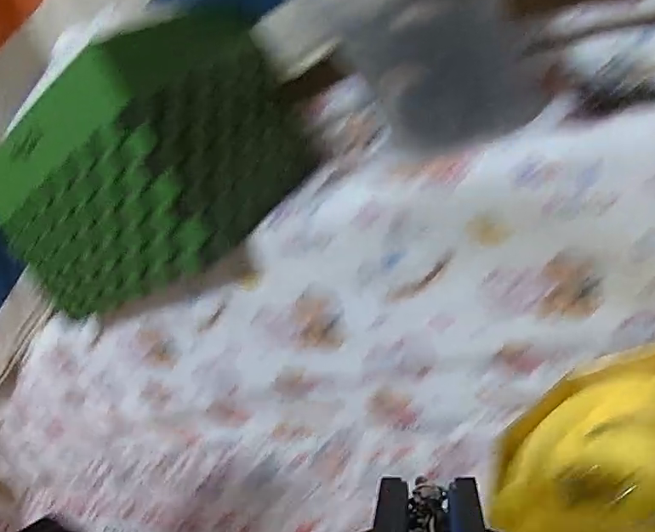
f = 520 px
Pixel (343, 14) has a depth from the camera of 22 cm.
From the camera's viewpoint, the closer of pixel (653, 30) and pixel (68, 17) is pixel (653, 30).
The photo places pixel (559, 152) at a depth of 19 cm.
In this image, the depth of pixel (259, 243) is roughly 27 cm.
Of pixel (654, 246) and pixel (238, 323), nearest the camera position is pixel (654, 246).
